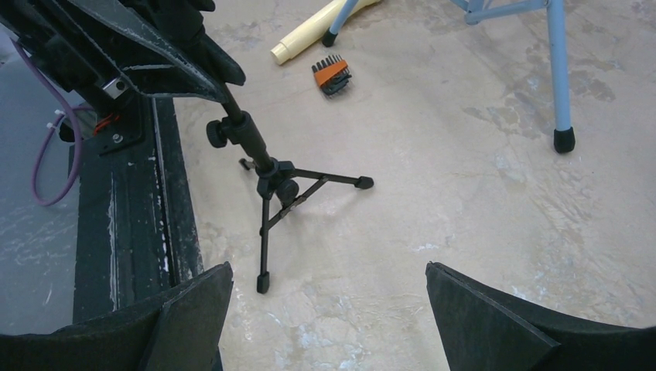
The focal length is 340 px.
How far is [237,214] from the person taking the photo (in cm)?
40.6

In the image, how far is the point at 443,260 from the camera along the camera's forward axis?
0.337 m

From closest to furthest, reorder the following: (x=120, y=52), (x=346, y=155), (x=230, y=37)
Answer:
1. (x=120, y=52)
2. (x=346, y=155)
3. (x=230, y=37)

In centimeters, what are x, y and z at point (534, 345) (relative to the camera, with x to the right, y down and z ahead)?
(4.2, 3.3, 6.9)

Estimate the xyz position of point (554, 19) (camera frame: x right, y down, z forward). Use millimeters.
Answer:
(210, -162, 316)

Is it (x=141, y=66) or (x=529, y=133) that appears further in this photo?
(x=529, y=133)

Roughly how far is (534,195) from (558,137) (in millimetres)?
70

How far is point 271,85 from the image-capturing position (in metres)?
0.508

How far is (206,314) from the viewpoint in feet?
0.372

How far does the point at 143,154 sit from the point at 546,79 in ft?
1.821

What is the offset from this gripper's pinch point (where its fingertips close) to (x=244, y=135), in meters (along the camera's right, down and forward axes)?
(-0.067, -0.078, 0.113)

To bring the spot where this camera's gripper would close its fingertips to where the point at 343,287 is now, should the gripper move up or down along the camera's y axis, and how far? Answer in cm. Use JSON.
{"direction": "down", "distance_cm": 6.4}

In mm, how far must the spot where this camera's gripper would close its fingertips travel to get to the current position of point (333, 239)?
223

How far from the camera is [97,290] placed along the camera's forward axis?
37.8 centimetres

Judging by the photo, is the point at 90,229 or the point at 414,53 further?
the point at 414,53

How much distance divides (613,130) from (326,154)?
331 mm

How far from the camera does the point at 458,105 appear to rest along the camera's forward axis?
430mm

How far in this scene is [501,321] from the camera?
0.270ft

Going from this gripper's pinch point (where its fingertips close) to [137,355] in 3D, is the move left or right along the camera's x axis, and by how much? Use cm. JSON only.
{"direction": "left", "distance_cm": 4.1}

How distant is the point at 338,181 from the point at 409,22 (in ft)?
1.048

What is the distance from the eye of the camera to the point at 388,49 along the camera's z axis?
50.4 centimetres

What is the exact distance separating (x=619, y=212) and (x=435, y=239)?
0.598 feet

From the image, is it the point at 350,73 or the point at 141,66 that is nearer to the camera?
the point at 141,66

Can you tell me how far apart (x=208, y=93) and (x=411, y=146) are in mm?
263

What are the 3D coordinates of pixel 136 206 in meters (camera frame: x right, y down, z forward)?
(-0.256, 0.022, 0.432)

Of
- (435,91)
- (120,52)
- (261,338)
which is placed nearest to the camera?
(120,52)

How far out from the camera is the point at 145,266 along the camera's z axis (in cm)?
38.7
